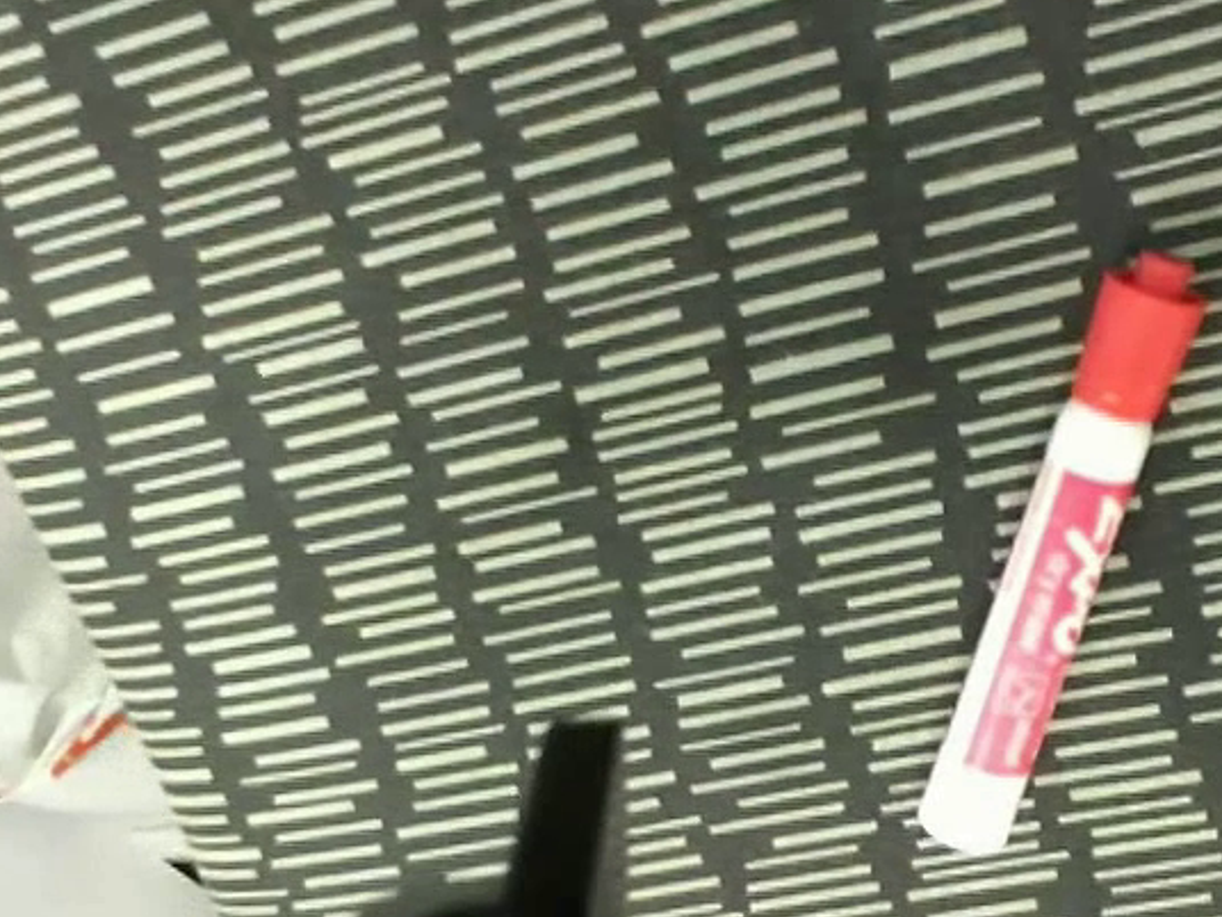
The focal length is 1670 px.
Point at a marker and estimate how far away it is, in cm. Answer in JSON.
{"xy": [1143, 320], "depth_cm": 29.1}
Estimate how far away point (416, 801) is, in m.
0.369
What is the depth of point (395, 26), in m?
0.299
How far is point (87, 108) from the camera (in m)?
0.314
